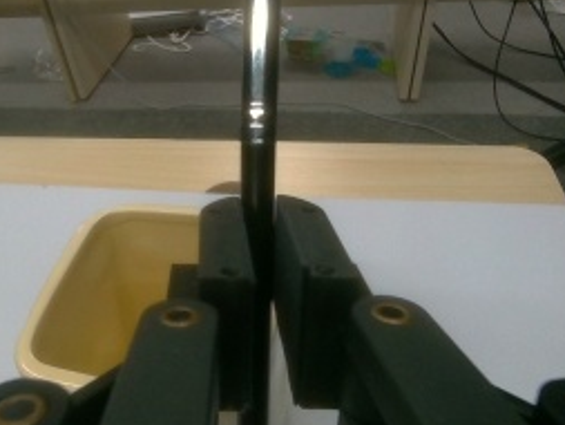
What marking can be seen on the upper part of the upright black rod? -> Bright, shiny reflections
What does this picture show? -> A black gripper holds a shiny dark rod upright over a table with a white surface, next to an open yellowish container, with cables and other items in the background.
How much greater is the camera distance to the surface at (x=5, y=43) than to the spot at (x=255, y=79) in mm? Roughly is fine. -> Just about 1938 millimetres.
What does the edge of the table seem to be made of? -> It seems to be made of light-coloured wood or a wood-look laminate.
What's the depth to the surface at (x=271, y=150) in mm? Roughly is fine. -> 97 millimetres.
